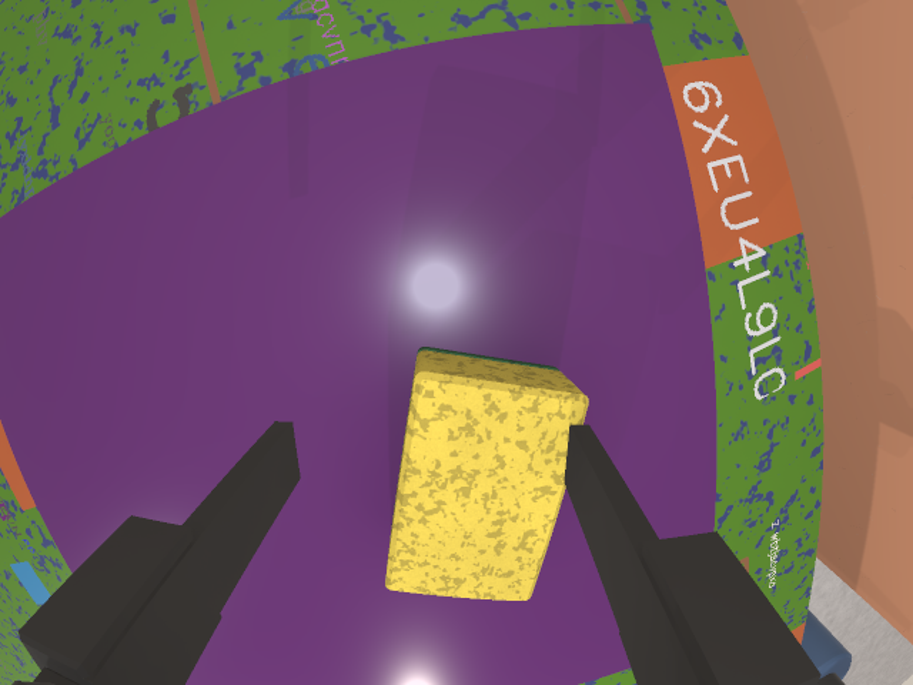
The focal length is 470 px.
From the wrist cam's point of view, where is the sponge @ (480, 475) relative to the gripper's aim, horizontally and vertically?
right 16 mm; down 8 mm
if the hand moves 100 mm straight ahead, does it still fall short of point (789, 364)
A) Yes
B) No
B)
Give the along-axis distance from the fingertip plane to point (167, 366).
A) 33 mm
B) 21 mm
A)
